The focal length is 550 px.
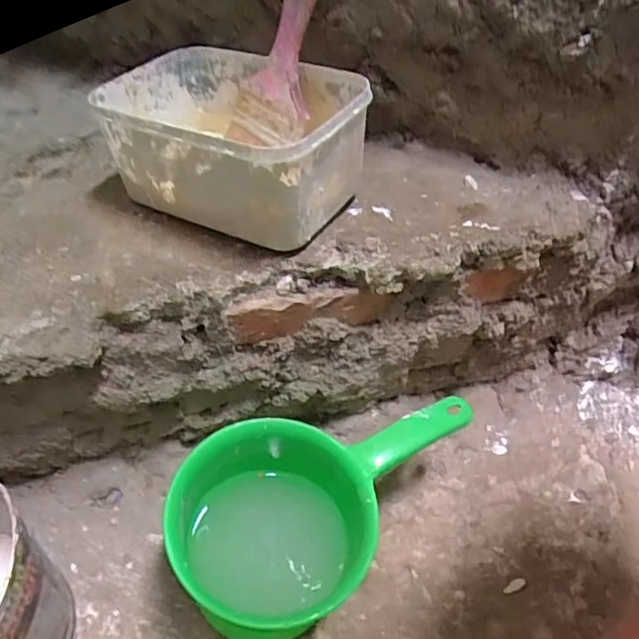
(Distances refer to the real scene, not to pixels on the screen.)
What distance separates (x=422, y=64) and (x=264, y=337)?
10.36 inches

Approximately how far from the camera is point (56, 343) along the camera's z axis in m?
0.364

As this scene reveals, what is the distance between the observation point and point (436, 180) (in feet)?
1.589

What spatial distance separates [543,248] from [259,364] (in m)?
0.245

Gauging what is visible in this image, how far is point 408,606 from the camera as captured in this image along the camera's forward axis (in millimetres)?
441

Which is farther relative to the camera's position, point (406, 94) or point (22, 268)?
point (406, 94)

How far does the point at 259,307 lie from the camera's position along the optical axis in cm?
40.8

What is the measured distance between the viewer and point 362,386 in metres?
0.487

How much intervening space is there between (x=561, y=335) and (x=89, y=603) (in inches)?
18.95

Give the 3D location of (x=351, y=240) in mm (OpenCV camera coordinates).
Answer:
(24, -59, 415)

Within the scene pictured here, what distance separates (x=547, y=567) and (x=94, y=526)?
0.382 meters

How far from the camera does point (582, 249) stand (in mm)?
455

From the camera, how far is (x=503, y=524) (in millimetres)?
491

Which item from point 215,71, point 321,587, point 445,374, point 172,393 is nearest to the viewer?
point 321,587

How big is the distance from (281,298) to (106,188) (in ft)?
0.640

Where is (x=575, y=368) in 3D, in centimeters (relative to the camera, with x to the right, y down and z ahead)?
(26.6, 5.1, 57.5)

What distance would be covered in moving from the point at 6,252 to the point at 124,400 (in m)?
0.140

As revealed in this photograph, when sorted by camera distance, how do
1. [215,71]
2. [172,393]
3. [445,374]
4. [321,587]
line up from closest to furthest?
[321,587], [172,393], [215,71], [445,374]

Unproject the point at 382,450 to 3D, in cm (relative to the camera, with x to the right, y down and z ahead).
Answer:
(4.6, 9.6, 40.3)

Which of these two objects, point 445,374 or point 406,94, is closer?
point 406,94

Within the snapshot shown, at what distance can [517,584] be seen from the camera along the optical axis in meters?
0.453

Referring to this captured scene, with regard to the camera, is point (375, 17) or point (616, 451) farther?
point (616, 451)

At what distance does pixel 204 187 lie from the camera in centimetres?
39.0
